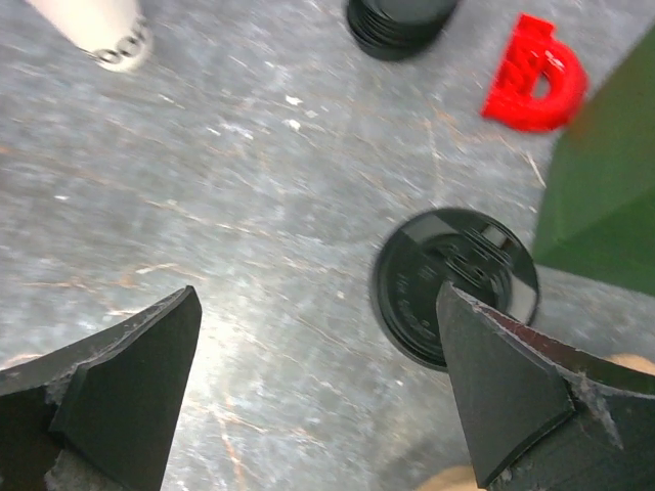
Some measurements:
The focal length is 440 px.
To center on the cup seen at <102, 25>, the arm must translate left.
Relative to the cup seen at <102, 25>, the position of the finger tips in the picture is lower.
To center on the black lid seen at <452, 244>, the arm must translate right.
